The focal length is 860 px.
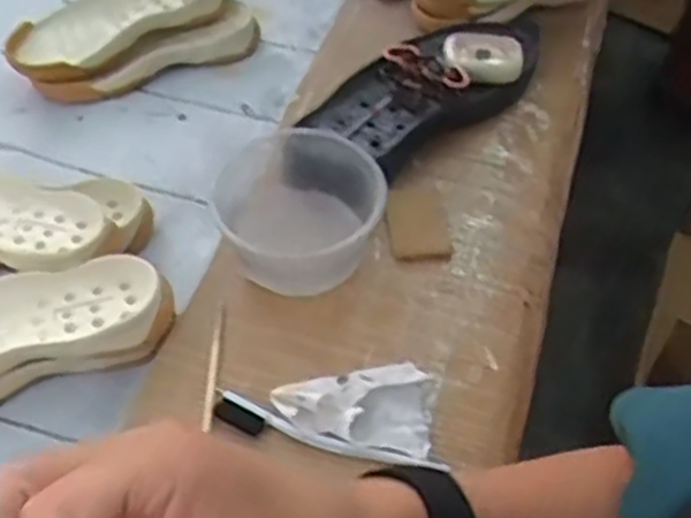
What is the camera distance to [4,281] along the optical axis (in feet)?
2.267

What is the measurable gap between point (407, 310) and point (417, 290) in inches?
0.83

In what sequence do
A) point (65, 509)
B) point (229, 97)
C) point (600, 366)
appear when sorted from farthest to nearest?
point (600, 366), point (229, 97), point (65, 509)

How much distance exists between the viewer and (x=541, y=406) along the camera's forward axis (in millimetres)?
1665

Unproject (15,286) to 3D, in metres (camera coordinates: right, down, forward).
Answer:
(-0.262, 0.021, 0.688)

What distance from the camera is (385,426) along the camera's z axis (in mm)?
612

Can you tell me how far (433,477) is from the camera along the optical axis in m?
0.319

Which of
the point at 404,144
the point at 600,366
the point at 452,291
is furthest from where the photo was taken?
the point at 600,366

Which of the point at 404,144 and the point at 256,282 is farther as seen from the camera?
the point at 404,144

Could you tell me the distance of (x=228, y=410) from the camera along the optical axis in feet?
2.042

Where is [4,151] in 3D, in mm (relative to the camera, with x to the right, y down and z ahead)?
(-335, -106, 851)

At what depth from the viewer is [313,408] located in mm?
606

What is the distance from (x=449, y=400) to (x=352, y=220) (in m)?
0.172

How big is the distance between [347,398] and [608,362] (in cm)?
121.8

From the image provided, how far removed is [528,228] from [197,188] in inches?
13.00

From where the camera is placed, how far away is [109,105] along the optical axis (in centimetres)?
89.6

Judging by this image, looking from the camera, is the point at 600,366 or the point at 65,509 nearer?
the point at 65,509

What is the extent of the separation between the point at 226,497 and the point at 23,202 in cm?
56.9

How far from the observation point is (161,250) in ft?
2.579

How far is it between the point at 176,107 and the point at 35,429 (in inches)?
15.18

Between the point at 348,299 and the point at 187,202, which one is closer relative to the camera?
the point at 348,299

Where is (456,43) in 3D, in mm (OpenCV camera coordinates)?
(108, -210, 838)

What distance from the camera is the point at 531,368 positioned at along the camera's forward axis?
0.679 m
